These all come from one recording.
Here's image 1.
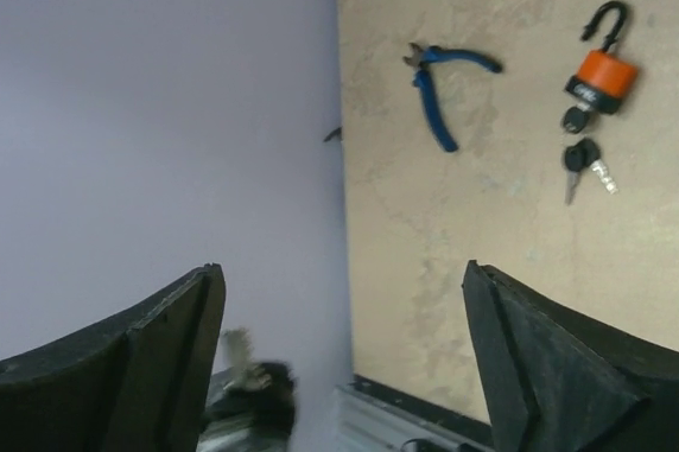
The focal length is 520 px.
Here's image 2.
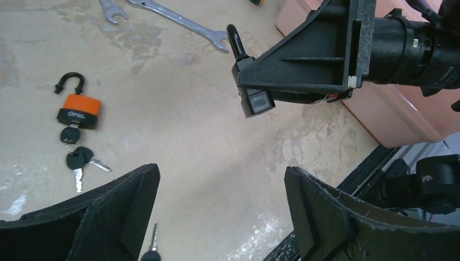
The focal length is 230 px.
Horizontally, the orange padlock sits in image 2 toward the left.
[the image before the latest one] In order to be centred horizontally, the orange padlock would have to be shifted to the left.
